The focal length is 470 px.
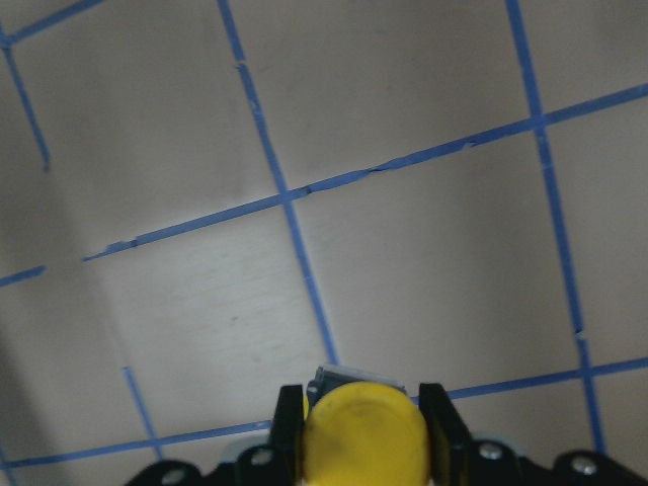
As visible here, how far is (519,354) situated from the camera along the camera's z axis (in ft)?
1.50

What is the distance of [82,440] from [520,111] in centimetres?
62.7

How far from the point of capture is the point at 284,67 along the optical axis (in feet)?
1.44

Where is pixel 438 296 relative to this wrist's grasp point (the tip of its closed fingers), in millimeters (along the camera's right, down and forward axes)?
(98, -6, 298)

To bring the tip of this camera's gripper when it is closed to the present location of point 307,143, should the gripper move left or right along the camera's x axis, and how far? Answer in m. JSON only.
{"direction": "left", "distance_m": 0.030}

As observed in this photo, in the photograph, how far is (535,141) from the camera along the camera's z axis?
40.9 centimetres

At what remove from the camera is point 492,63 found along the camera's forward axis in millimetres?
401

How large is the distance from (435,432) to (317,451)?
0.04m

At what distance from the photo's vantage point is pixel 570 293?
43.3 cm

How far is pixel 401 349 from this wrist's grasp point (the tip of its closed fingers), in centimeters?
33.0

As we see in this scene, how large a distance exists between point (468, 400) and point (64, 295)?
1.522 feet

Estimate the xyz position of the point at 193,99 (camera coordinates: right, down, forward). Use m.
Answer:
(-0.130, -0.140, 0.461)

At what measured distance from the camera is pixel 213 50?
446 mm

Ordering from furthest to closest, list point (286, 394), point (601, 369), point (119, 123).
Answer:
point (119, 123)
point (601, 369)
point (286, 394)

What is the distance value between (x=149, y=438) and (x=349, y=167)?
409 mm

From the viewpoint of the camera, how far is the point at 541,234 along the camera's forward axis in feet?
1.40

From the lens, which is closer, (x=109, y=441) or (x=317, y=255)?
(x=317, y=255)

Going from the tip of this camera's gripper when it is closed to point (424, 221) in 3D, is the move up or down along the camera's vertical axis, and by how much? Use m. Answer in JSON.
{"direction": "up", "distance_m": 0.078}

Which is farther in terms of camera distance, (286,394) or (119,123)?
(119,123)

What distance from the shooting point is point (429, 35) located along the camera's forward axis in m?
0.41

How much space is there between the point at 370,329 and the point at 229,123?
24.9 cm

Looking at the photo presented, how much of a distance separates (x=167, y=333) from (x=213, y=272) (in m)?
0.10

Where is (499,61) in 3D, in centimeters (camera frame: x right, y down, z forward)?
(14.8, -15.5, 40.0)

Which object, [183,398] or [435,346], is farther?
[183,398]

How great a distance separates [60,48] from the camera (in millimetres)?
477

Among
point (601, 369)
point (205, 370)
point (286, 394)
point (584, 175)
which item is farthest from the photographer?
point (205, 370)

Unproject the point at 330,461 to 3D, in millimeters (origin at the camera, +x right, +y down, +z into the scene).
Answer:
(1, 64, 138)
